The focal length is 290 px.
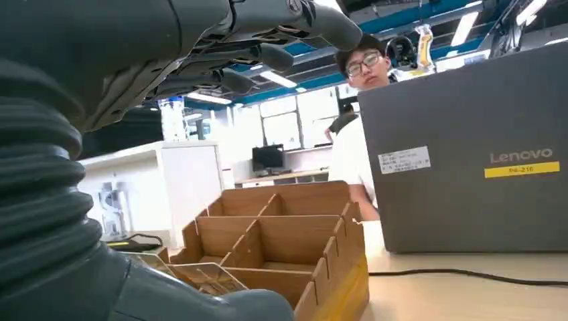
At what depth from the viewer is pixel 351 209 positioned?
288 millimetres

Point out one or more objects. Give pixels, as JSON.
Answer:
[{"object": "organizer", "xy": [280, 241]}]
